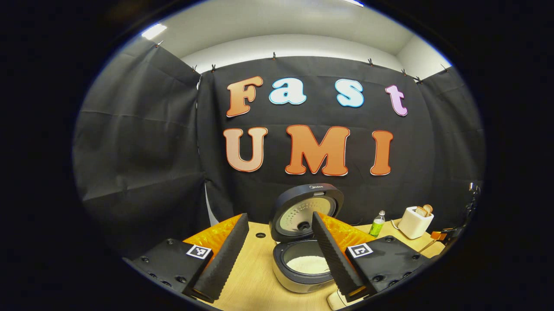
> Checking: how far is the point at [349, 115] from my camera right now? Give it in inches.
28.3 inches
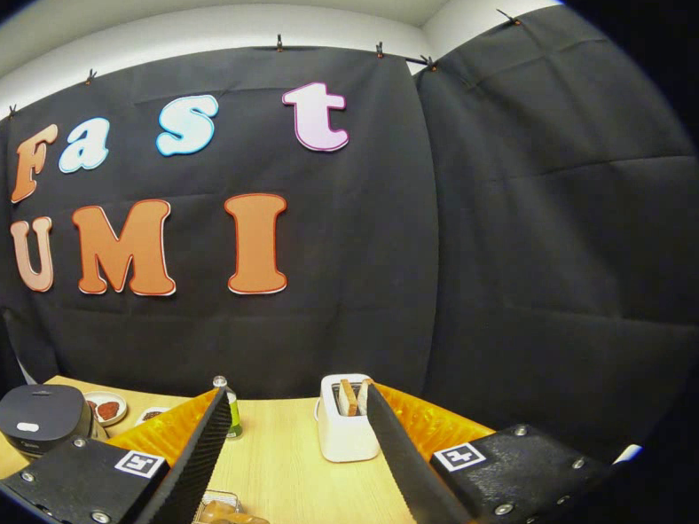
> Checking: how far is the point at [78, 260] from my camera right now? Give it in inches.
23.4 inches
